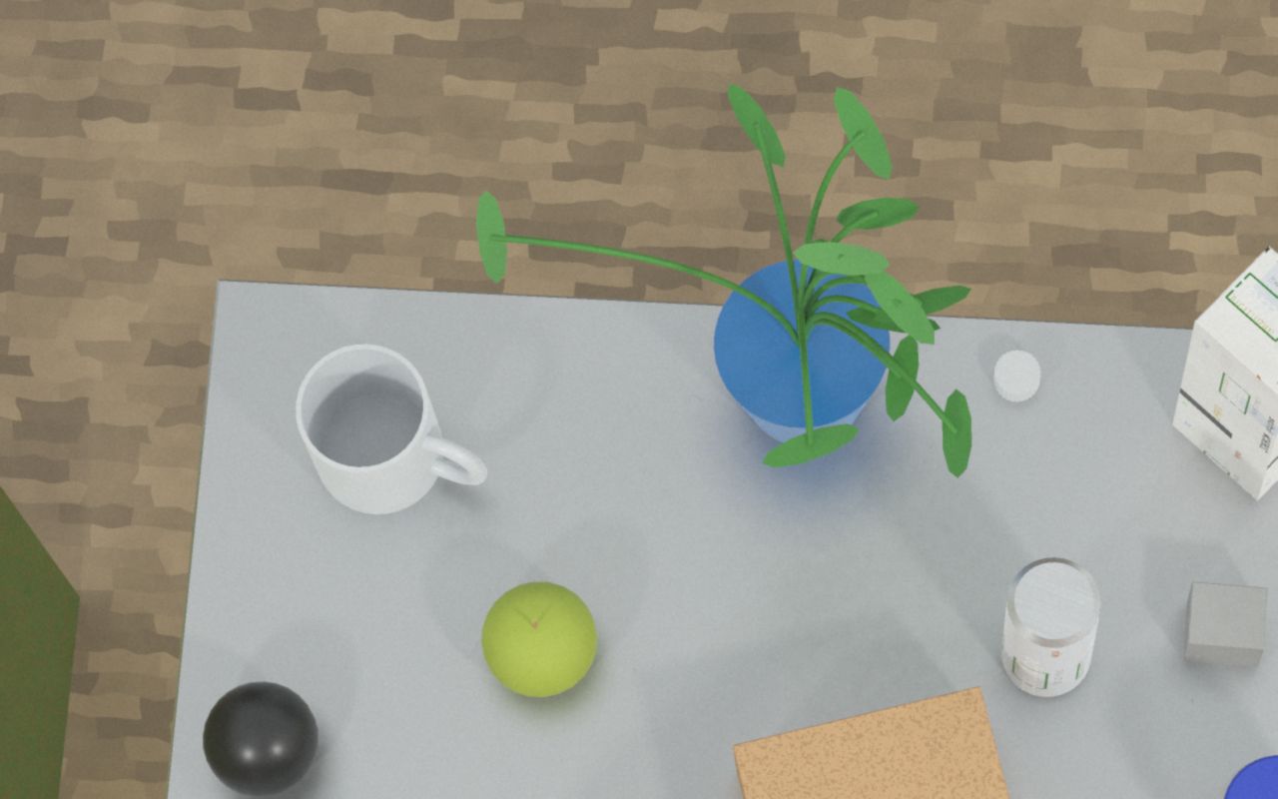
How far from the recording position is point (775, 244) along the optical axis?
12.171 feet

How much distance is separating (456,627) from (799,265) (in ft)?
0.989

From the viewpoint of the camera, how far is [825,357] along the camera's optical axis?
2630mm

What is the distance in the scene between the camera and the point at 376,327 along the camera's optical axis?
2749mm

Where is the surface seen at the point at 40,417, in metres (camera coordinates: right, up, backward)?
(-0.495, -0.015, -3.701)

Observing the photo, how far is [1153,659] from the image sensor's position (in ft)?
8.739

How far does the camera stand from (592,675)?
8.790 feet

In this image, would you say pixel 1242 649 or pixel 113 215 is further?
pixel 113 215

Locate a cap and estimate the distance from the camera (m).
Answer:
(1016,376), 2.701 m

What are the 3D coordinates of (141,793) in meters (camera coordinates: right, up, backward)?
(-0.401, -0.317, -3.606)

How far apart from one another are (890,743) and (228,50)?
1.395 m

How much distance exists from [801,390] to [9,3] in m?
1.381

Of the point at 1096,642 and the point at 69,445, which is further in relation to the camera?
the point at 69,445

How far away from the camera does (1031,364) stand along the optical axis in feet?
8.866

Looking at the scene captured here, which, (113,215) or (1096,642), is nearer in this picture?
(1096,642)

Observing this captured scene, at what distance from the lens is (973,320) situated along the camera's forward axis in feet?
8.956

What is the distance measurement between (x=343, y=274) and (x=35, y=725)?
47.9 centimetres

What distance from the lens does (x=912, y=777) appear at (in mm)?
2570

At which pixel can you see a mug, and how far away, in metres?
(376, 431), 2.726 metres
